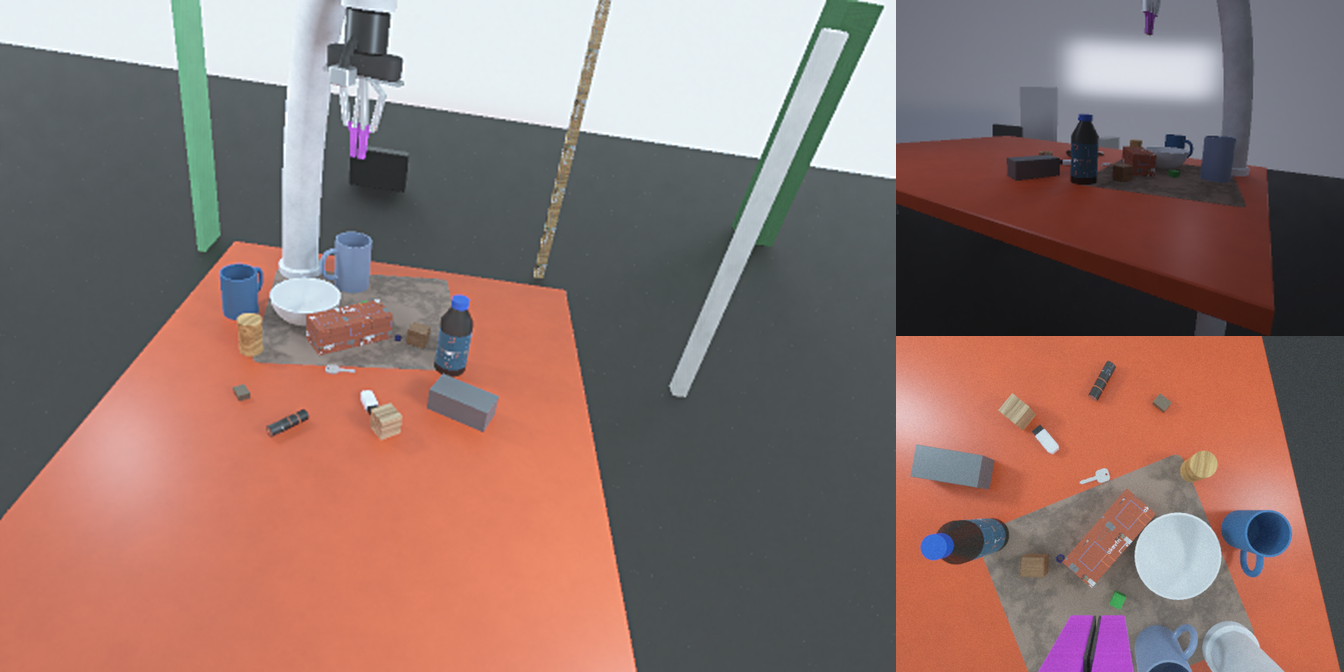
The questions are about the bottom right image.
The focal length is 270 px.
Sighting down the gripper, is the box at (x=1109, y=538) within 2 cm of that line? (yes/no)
Yes.
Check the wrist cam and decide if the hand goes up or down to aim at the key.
Up.
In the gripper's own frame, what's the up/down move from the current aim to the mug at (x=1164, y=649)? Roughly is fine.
Down: 15 cm.
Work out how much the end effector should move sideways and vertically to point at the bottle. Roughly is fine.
Left: 19 cm, then up: 0 cm.
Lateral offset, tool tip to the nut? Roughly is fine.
Left: 10 cm.
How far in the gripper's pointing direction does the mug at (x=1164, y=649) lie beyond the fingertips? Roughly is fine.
26 cm.
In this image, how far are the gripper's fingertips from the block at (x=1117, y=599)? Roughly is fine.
35 cm.
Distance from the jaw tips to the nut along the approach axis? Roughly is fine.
34 cm.
